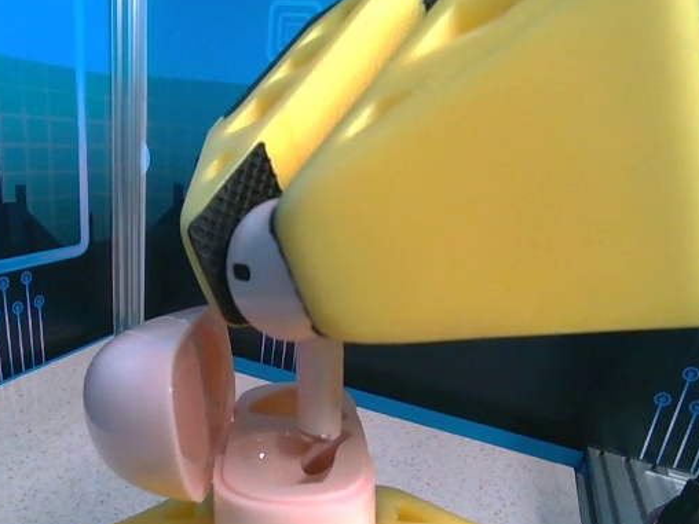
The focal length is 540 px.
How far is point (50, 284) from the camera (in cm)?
77.8
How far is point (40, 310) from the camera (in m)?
0.773
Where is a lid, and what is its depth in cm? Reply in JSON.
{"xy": [160, 383], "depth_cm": 6.1}
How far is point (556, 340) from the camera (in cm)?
67.3
